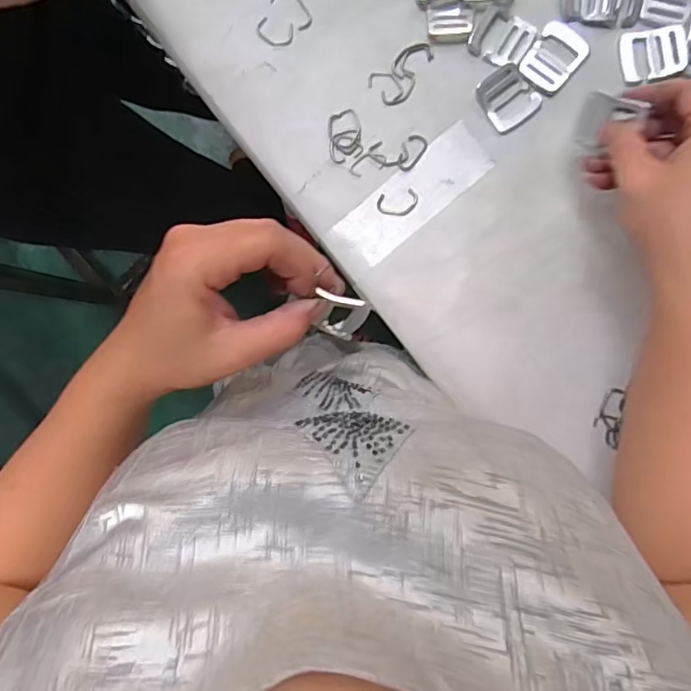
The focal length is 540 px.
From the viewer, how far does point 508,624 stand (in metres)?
0.193

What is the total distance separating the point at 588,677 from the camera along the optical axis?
181 millimetres

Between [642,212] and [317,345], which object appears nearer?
[642,212]

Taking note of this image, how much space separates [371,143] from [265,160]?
88 millimetres

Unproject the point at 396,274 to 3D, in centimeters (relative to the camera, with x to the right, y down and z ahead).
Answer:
(4.0, -5.7, 44.1)

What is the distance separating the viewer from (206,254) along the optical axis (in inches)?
9.45

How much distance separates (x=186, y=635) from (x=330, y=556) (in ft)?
0.196

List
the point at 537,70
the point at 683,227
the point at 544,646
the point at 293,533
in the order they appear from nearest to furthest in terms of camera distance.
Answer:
the point at 544,646
the point at 293,533
the point at 683,227
the point at 537,70

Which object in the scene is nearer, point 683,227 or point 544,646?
point 544,646

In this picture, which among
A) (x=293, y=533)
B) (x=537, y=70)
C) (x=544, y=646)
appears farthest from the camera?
(x=537, y=70)

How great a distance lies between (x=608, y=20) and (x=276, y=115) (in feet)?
0.850

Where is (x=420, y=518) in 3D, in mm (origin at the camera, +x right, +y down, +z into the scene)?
(28, 66, 210)

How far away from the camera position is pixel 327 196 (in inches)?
17.45

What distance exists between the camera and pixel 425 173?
0.437m

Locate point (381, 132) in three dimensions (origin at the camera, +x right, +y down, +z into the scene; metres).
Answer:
(0.028, -0.170, 0.437)

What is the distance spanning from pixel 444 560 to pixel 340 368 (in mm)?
216

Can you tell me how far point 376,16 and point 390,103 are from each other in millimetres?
67

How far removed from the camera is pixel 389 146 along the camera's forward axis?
0.437 meters

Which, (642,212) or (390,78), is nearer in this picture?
(642,212)

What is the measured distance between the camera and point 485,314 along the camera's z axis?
44.1 cm

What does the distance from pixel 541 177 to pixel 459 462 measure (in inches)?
11.46

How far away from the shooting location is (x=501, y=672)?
18.4cm

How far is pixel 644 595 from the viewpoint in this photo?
0.666 feet
